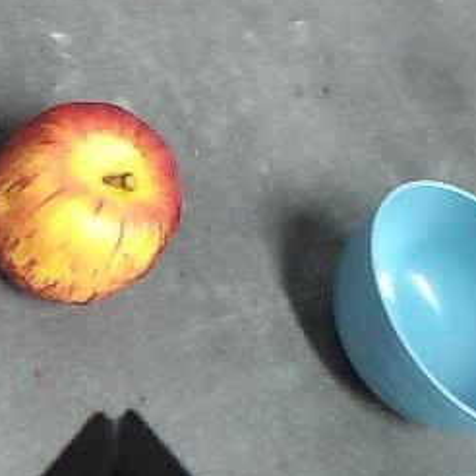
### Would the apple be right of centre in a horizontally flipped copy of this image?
yes

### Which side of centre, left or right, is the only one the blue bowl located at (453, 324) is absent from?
left

